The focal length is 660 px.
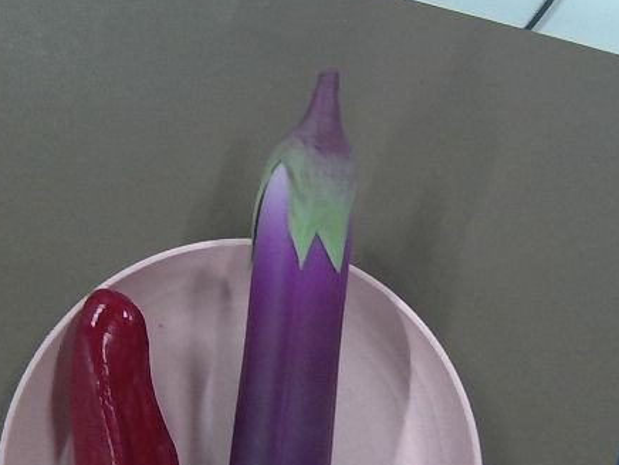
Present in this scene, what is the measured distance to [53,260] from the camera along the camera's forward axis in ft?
1.032

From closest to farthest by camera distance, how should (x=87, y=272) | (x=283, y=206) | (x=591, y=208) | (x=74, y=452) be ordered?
(x=283, y=206) < (x=74, y=452) < (x=591, y=208) < (x=87, y=272)

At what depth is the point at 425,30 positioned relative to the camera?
0.309 metres

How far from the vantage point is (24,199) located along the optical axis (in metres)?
0.320

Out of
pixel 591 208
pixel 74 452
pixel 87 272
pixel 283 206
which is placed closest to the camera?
pixel 283 206

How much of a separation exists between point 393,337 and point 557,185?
0.333ft

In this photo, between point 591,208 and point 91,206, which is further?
point 91,206

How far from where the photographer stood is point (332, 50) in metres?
0.312

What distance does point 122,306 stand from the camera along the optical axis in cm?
26.7

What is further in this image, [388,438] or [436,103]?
[436,103]

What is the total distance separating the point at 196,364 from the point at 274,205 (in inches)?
3.89

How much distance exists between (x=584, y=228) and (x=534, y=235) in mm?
22

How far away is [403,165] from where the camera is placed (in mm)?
302

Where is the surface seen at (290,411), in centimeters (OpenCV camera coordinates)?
(-0.7, 6.6, 24.2)

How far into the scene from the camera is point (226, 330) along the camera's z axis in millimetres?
297

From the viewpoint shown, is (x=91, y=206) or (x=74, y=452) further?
(x=91, y=206)

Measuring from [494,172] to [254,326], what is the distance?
132mm

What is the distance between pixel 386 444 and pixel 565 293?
10.3cm

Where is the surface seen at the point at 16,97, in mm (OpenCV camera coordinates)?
(-140, -64, 327)

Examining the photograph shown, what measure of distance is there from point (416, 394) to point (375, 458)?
1.34 inches

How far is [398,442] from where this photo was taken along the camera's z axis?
28.1 centimetres

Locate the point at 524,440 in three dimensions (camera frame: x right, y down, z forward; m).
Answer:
(0.094, 0.091, 0.280)

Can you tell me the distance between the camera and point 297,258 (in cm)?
23.4
